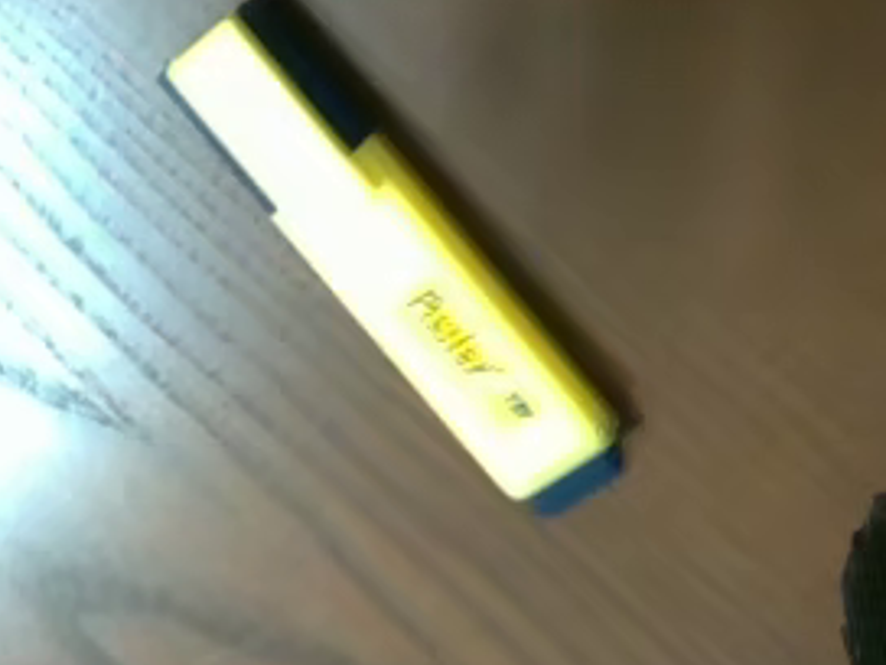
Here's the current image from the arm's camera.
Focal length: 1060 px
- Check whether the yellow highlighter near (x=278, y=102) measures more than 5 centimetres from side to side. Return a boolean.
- False
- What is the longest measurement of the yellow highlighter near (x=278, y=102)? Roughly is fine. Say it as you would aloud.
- Twelve centimetres.
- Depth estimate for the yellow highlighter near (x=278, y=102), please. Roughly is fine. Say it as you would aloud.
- Nineteen centimetres.
